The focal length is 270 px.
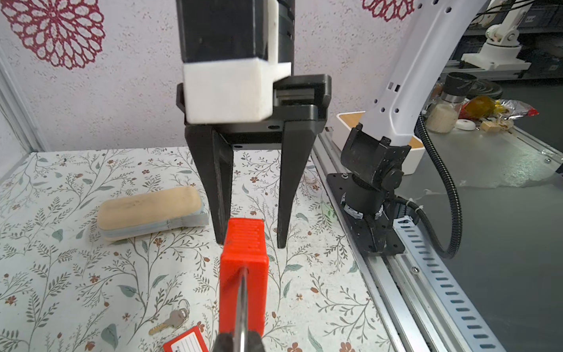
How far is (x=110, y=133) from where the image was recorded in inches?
26.23

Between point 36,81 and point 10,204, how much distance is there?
298mm

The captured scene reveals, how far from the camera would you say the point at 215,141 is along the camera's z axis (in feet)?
0.565

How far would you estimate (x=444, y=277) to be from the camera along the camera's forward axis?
427 millimetres

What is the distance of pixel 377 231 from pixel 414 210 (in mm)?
109

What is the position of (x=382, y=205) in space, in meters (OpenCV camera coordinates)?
(0.170, 0.050, 0.497)

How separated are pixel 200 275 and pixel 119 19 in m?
0.542

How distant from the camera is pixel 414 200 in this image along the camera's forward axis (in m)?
0.560

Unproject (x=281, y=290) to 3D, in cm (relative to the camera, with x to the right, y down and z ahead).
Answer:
(-0.3, 15.5, 37.9)

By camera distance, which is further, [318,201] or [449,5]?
[318,201]

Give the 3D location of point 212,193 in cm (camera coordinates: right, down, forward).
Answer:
(-4.8, 1.1, 17.3)

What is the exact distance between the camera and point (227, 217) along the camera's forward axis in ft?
0.645

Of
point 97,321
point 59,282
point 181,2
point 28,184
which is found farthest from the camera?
point 28,184

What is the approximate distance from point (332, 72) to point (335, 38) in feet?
0.232

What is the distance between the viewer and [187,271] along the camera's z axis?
383mm

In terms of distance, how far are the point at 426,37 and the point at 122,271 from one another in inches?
20.07

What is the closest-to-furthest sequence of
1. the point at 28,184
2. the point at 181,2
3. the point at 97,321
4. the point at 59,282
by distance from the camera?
the point at 181,2, the point at 97,321, the point at 59,282, the point at 28,184

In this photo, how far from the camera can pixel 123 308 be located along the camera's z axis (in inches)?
12.84

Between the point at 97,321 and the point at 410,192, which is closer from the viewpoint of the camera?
the point at 97,321

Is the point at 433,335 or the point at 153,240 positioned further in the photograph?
the point at 153,240

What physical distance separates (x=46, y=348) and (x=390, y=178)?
1.680 feet

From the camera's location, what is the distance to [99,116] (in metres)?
0.638

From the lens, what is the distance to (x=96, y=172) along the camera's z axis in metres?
0.549
